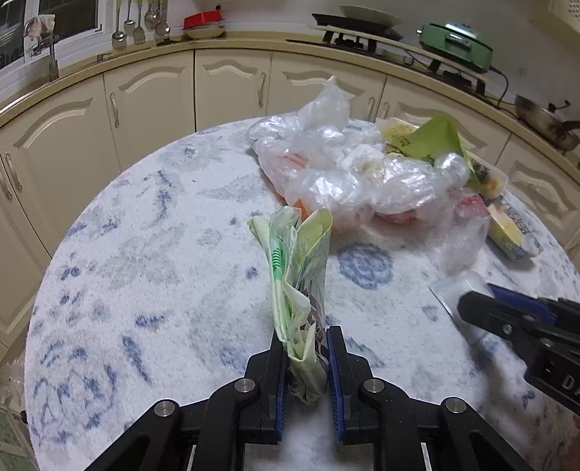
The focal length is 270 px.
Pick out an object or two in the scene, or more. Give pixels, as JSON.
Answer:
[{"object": "round table", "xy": [141, 257]}]

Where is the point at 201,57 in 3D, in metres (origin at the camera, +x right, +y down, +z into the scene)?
(-0.317, -0.627, 0.766)

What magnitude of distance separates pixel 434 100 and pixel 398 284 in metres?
0.679

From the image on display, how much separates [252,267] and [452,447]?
165mm

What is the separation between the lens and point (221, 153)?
288 mm

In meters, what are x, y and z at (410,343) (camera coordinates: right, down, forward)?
(0.078, 0.069, 0.154)

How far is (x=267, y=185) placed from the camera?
254 millimetres

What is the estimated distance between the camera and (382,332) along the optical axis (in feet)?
0.521

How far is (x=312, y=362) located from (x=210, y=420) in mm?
44

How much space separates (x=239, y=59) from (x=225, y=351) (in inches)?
42.46

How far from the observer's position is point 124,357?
0.130 metres

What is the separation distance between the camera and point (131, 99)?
660mm

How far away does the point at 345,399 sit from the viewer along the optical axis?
6.5 centimetres

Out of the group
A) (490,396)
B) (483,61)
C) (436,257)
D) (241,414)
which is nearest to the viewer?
(241,414)

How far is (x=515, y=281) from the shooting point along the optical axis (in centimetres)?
19.6

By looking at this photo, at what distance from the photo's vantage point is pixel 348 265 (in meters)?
0.194

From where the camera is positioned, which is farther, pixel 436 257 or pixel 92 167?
pixel 92 167

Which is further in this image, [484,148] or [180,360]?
[484,148]
